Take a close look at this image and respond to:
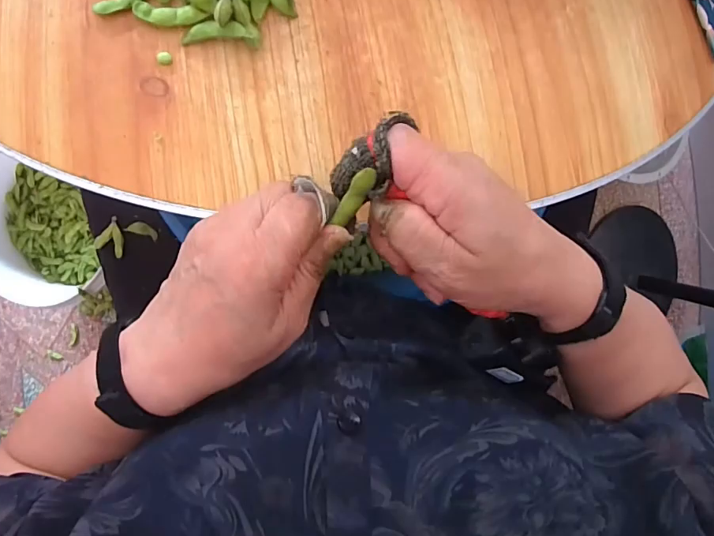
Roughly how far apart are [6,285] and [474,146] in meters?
0.698

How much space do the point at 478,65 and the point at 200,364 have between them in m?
0.251

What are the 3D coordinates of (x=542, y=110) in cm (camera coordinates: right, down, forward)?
(13.2, -10.4, 30.6)

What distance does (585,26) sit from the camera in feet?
1.002

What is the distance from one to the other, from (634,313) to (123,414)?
30.0cm

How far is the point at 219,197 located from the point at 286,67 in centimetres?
9.1

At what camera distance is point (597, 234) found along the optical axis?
113.2 centimetres

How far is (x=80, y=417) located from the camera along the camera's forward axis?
24.6 cm

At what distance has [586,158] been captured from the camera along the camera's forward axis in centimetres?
31.5

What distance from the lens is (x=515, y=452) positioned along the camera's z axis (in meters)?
0.227

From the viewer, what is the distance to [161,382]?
0.224 metres

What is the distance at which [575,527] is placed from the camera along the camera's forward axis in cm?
18.8

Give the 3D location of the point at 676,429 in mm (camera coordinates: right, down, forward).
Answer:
(202, 107, 242)

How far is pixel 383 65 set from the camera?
0.939ft

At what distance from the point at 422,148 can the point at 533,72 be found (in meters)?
0.155

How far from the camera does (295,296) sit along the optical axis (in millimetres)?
234

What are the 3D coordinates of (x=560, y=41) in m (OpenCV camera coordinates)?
(0.155, -0.157, 0.303)
